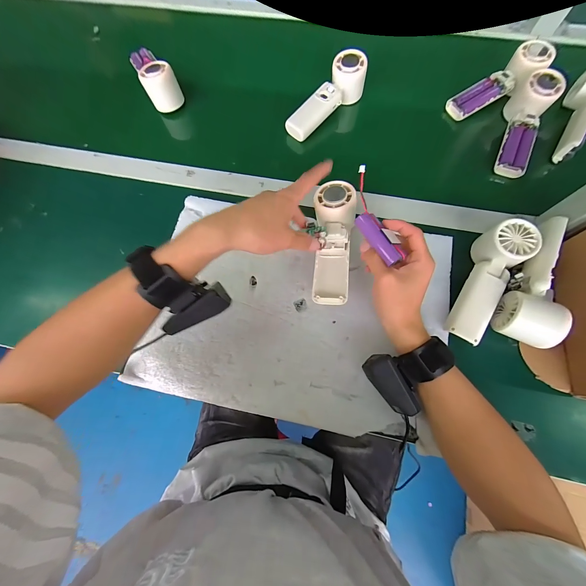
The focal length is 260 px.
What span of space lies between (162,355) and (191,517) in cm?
18.0

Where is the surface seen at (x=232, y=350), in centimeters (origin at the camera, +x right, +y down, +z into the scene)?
(-7.8, 7.4, 34.0)

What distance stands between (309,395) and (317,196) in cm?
25.8

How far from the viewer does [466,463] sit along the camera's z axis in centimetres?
26.5

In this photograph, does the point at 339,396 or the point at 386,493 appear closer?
the point at 339,396

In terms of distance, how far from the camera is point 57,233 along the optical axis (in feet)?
1.439

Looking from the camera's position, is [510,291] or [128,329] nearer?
[128,329]

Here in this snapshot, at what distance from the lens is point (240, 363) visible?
0.336 meters

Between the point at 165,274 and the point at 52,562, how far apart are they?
0.197 meters

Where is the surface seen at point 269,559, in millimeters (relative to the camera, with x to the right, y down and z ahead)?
(-19, 211, 208)

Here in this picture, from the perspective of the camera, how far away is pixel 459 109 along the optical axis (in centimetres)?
43.9

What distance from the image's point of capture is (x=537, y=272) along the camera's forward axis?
1.042 feet

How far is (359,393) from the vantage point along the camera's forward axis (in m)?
0.321

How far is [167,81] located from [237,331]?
44.6cm

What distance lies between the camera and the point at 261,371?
33.1 centimetres

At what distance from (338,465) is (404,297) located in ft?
1.054

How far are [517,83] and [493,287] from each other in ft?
1.241

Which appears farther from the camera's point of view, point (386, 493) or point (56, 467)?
point (386, 493)

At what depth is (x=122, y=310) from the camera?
0.218m

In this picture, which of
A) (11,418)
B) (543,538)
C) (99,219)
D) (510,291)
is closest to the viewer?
(11,418)

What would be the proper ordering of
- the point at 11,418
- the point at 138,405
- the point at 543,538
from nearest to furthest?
1. the point at 11,418
2. the point at 543,538
3. the point at 138,405

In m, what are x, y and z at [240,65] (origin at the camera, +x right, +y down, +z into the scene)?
(-0.115, -0.501, 0.579)

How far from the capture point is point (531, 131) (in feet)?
1.337
